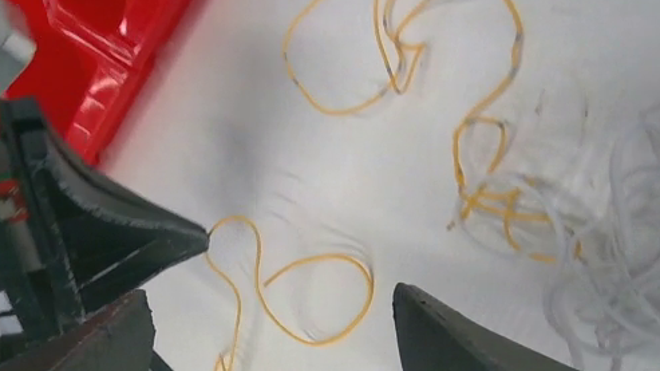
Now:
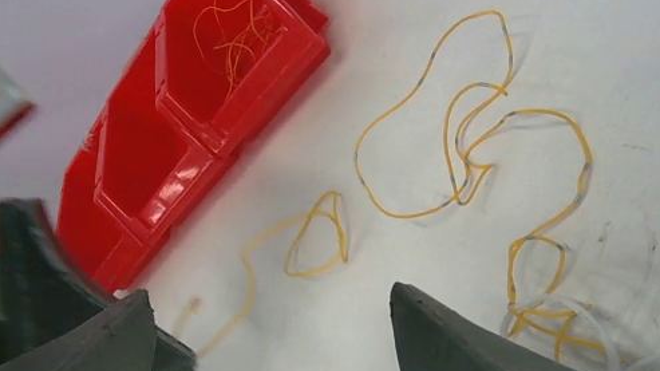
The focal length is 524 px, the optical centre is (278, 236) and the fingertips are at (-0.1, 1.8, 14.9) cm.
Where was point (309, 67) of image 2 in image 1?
out of view
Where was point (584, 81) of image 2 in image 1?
out of view
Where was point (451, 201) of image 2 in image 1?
[388, 89]
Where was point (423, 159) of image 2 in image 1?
[355, 49]
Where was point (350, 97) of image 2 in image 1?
out of view
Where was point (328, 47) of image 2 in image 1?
out of view
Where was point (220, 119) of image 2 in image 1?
[126, 27]
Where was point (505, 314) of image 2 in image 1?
[456, 198]
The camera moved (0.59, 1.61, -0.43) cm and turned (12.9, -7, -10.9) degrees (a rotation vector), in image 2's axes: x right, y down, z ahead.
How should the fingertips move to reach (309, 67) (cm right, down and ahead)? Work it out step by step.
In image 1: out of view, so can't triangulate
Depth by eye ≈ 37.6 cm
Right of the camera = (x - centre x) · depth / focal length = (309 - 278) · 37.6 / 524 = 2.2 cm
Down from the camera = (y - centre y) · depth / focal length = (67 - 236) · 37.6 / 524 = -12.1 cm
From the fingertips = (right, down, depth) - fingertips = (2.2, -12.1, 37.6) - (-0.1, 1.8, 14.9) = (2.3, -13.9, 22.7) cm
Between the fingers? no
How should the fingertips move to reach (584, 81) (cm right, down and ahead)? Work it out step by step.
In image 1: out of view, so can't triangulate
Depth by eye ≈ 21.5 cm
Right of the camera ≈ 12.7 cm
Down from the camera ≈ -6.4 cm
From the fingertips = (right, down, depth) - fingertips = (12.7, -6.4, 21.5) - (-0.1, 1.8, 14.9) = (12.8, -8.2, 6.6) cm
Between the fingers? no
